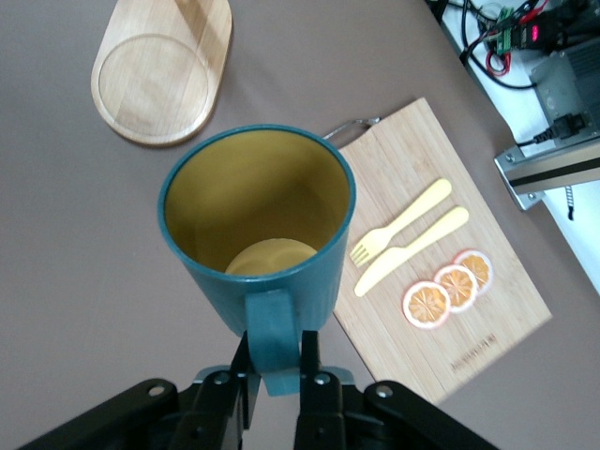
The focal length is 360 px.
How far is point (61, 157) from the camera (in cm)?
40.5
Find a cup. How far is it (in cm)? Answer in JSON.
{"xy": [257, 203], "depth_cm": 20.7}
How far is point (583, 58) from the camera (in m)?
0.467
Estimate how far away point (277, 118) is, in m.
0.446
